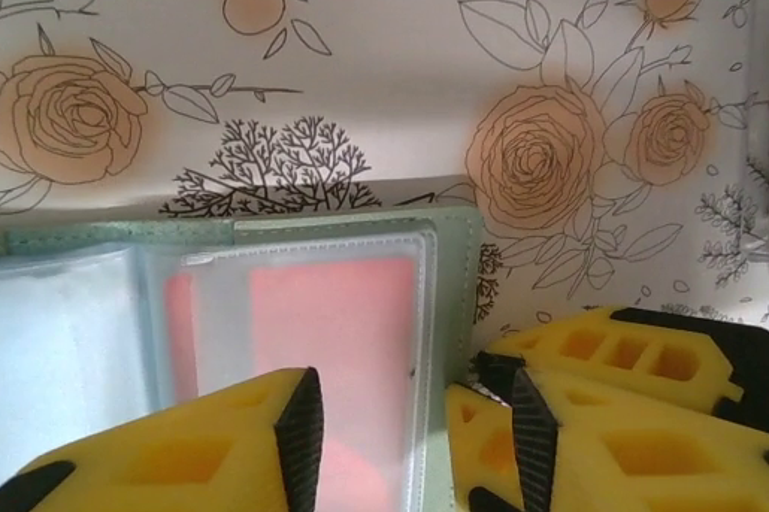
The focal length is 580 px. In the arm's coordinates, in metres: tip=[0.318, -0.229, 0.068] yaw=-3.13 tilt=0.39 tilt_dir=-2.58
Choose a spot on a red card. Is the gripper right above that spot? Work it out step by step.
Red card: at (335, 315)
Spot straight below the gripper: (351, 286)
Offset right in the image ≈ -0.004 m
Offset up in the image ≈ -0.006 m
Image right, in the arm's axes = (cos(yaw), sin(yaw)) = (cos(-3.13), sin(-3.13)) = (-1.000, -0.012)
Image up, in the arm's axes = (-sin(yaw), cos(yaw)) = (0.012, -1.000)
Move = offset right * image right + offset up * image up = -0.004 * (-1.000, -0.012) + (-0.006) * (0.012, -1.000) = (0.004, 0.006) m
Goal = tip + move = (0.318, -0.229) + (0.004, 0.006) = (0.322, -0.223) m
Distance to move = sqrt(0.004^2 + 0.006^2) = 0.007 m
Lined up (within 0.02 m)? 0.007 < 0.02, so yes
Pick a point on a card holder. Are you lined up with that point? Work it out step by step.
Card holder: at (223, 229)
Spot straight below the gripper: (351, 286)
Offset right in the image ≈ -0.027 m
Offset up in the image ≈ 0.015 m
Image right, in the arm's axes = (cos(yaw), sin(yaw)) = (cos(-3.13), sin(-3.13)) = (-1.000, -0.012)
Image up, in the arm's axes = (-sin(yaw), cos(yaw)) = (0.012, -1.000)
Move = offset right * image right + offset up * image up = -0.027 * (-1.000, -0.012) + 0.015 * (0.012, -1.000) = (0.027, -0.015) m
Goal = tip + move = (0.318, -0.229) + (0.027, -0.015) = (0.345, -0.244) m
Distance to move = sqrt(0.027^2 + (-0.015)^2) = 0.031 m
Lined up (within 0.02 m)? 0.031 >= 0.02, so no
